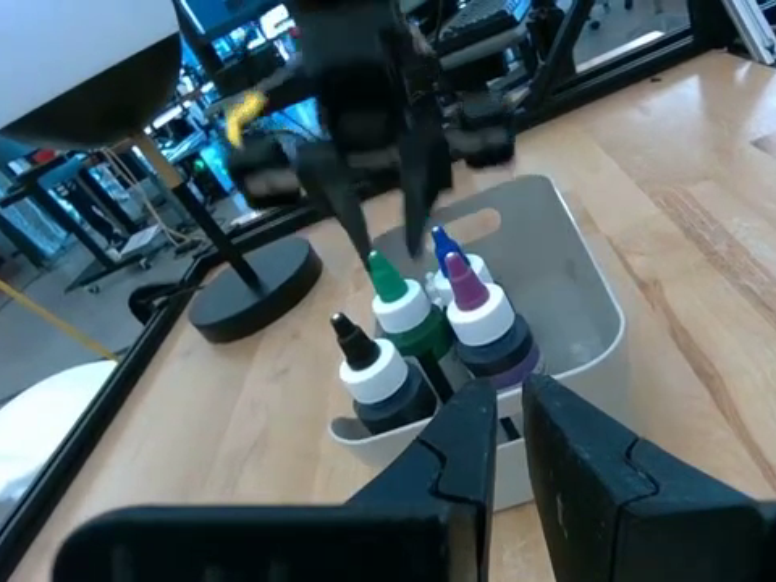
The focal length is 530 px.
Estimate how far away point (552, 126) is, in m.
0.65
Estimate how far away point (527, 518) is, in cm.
25.8
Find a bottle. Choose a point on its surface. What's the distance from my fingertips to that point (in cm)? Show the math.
Where the fingertips would meet: pixel (503, 388), depth ≈ 11.0 cm
Bottle: pixel (395, 401), depth ≈ 23.7 cm
Ahead = object depth - fingertip depth = 23.7 - 11.0 = 12.7 cm
Right of the fingertips ≈ -3.7 cm
Down from the fingertips ≈ 2.8 cm
Straight-line distance = sqrt(ahead^2 + right^2 + down^2) = sqrt(12.7^2 + (-3.7)^2 + 2.8^2) = 13.5 cm
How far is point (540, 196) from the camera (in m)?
0.36
